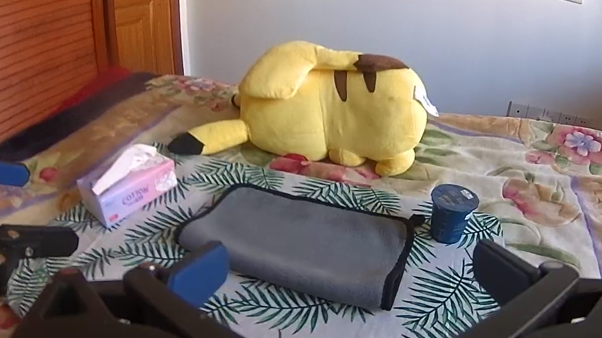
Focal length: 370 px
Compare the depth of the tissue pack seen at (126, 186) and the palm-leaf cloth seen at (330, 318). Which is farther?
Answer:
The tissue pack is further.
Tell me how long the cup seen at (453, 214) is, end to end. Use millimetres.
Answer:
Somewhere around 85 mm.
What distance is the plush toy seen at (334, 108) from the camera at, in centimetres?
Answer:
Roughly 69.7 cm from the viewpoint.
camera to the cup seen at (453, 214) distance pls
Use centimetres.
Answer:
I'd estimate 47.7 cm.
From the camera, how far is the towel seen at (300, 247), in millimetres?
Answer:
462 mm from the camera.
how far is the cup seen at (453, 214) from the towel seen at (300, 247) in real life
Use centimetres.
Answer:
~20.5 cm
